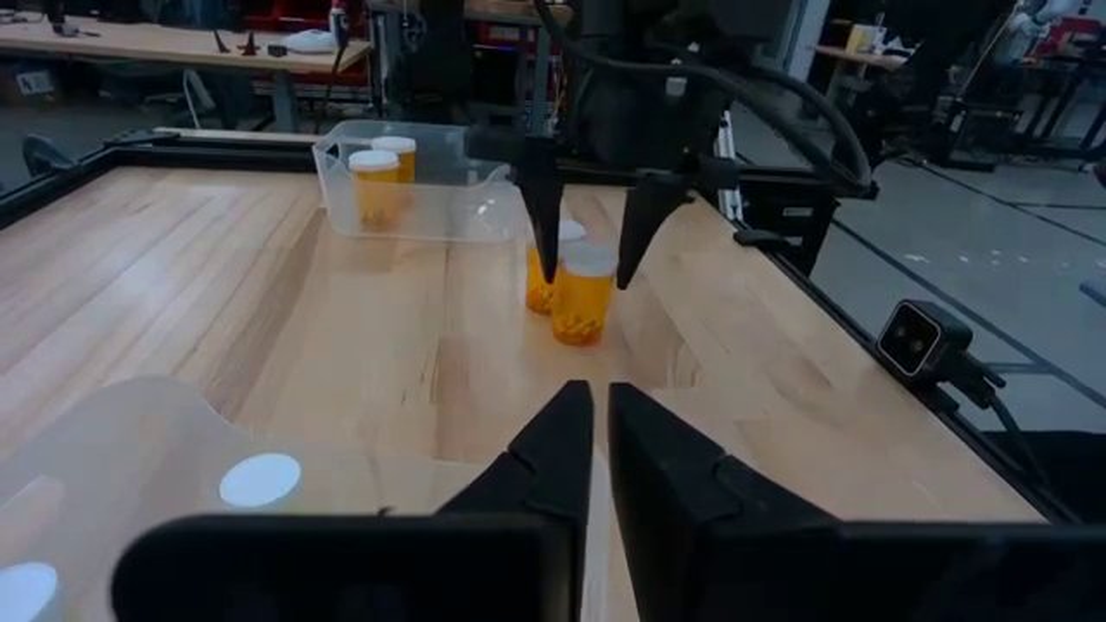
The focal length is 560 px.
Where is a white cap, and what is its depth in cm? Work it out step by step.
Pixel: (260, 482)
Edge pixels: (222, 481), (298, 481)
Span in the image = 298 - 222 = 76 px
True span ≈ 2.7 cm
Depth = focal length × true span / span in the image = 560 × 2.7 / 76 = 19.9 cm
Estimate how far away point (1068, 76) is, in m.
3.521
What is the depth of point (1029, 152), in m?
3.822
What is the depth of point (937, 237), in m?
2.763
